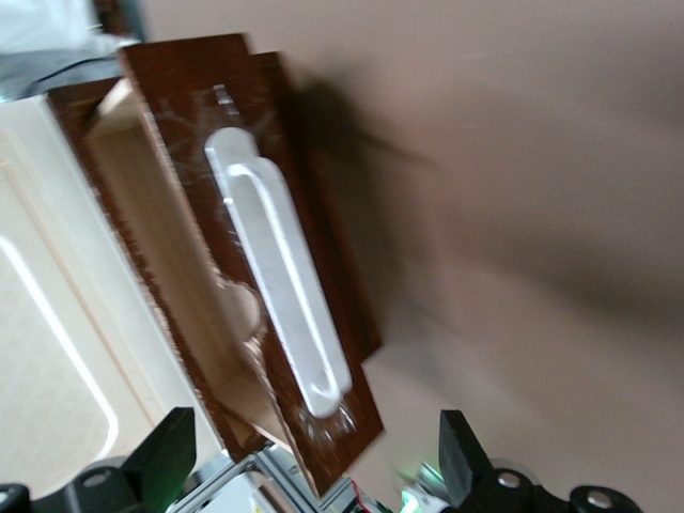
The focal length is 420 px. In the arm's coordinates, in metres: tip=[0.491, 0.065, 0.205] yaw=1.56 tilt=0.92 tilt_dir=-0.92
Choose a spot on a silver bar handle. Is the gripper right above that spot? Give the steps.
Silver bar handle: at (281, 284)
Going straight down, the gripper lands at: (554, 200)
Offset right in the image ≈ -0.094 m
Offset up in the image ≈ -0.033 m
Image right, in the arm's axes = (cos(yaw), sin(yaw)) = (cos(1.56), sin(1.56)) = (0.011, 1.000)
Image up, in the arm's axes = (-sin(yaw), cos(yaw)) = (-1.000, 0.011)
Move = offset right × image right + offset up × image up = -0.094 × (0.011, 1.000) + (-0.033) × (-1.000, 0.011) = (0.032, -0.094) m
Goal = tip + move = (0.491, 0.065) + (0.032, -0.094) = (0.523, -0.029) m
Distance to move = √(0.032² + (-0.094)²) = 0.099 m
Lined up (within 0.02 m)? 0.099 ≥ 0.02, so no
